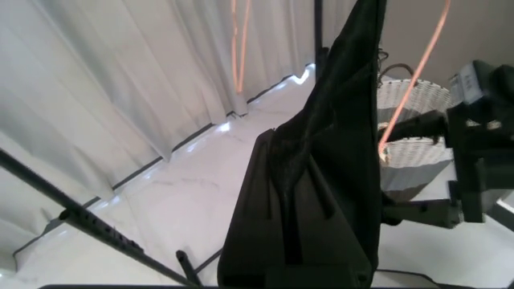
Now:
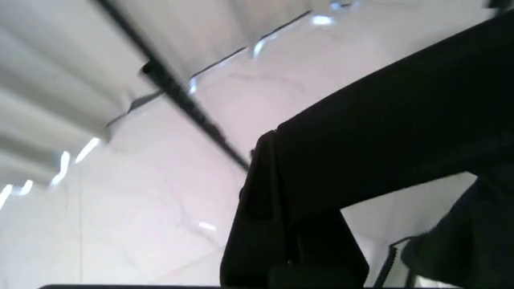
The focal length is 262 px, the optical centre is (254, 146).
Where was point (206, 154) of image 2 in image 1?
[131, 265]
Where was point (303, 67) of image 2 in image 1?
[216, 167]
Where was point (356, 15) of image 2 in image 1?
[252, 122]
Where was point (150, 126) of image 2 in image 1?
[69, 245]
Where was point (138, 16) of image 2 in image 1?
[57, 145]
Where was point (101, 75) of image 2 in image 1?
[12, 202]
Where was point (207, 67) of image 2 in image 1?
[129, 177]
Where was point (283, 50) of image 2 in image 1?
[198, 154]
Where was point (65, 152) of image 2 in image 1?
out of view
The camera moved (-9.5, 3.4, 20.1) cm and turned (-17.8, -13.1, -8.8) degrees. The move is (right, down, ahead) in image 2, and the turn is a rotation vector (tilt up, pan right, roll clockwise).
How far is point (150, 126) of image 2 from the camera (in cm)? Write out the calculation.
In image 1: (69, 245)
Lens distortion: small
Without the rotation = (69, 245) rotated by (17.8, 13.1, 8.8) degrees = (149, 133)
Shift in y = 133 - 126 = 7 px, too small to triangulate
Depth by eye ≈ 137.4 cm
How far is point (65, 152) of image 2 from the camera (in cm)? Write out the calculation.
In image 1: out of view, so can't triangulate
Depth by eye ≈ 140.7 cm
